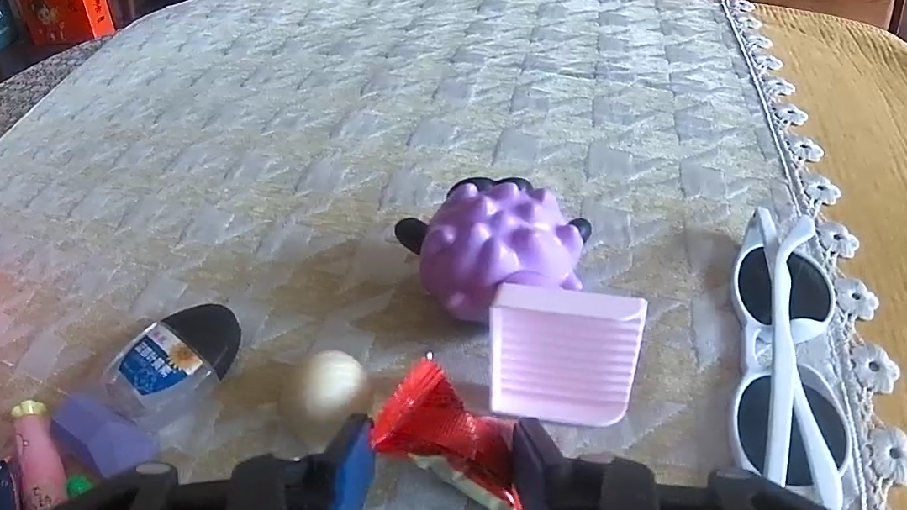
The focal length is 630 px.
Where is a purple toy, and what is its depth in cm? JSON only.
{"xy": [502, 258], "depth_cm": 18.2}
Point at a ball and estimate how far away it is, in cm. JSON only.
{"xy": [325, 388], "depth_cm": 17.3}
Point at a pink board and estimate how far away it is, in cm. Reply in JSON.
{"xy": [565, 354], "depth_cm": 17.1}
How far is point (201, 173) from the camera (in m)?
0.301
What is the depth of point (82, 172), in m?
0.320
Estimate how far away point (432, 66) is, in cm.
35.8
